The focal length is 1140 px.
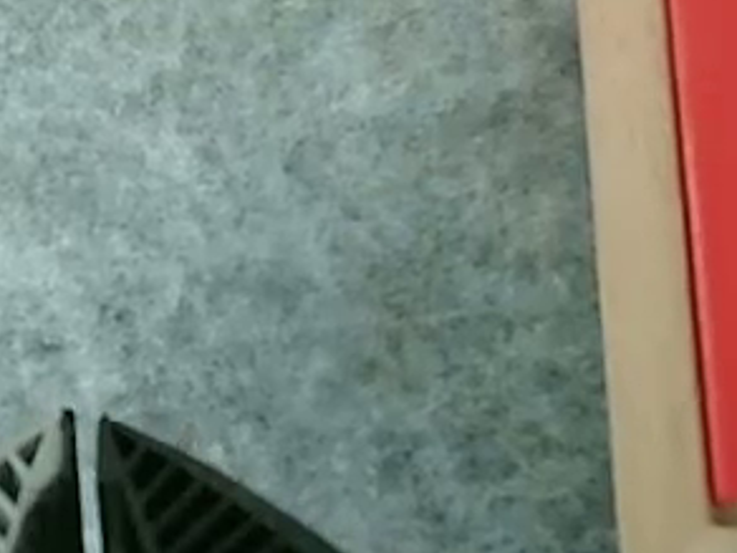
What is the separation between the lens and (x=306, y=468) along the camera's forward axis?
0.153 metres

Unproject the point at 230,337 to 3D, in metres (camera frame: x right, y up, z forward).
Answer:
(-0.019, -0.008, 0.157)

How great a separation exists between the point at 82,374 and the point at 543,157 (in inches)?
2.77

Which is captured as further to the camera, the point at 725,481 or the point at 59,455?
the point at 725,481

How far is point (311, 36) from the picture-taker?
0.162 meters

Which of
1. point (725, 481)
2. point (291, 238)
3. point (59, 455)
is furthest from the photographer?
point (291, 238)

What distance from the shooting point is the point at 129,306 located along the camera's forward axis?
0.525 ft

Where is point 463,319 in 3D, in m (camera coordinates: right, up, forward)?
(0.012, -0.006, 0.154)

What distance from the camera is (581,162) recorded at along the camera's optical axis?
0.506ft

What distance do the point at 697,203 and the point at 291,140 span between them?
0.174ft

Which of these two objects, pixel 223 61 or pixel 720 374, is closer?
pixel 720 374

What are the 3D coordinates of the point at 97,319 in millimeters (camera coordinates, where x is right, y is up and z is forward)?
(-39, -6, 160)

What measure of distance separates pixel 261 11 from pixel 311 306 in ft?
0.142

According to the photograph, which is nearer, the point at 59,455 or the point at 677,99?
the point at 59,455

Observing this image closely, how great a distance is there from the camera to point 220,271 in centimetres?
15.9

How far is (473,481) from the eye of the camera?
0.151m

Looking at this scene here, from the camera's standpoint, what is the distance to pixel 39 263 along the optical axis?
16.3cm

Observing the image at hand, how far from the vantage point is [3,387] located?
0.161 m

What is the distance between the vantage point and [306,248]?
157 millimetres

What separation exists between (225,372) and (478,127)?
0.156 feet

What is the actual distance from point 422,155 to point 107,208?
0.150ft

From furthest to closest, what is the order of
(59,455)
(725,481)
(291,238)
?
(291,238), (725,481), (59,455)
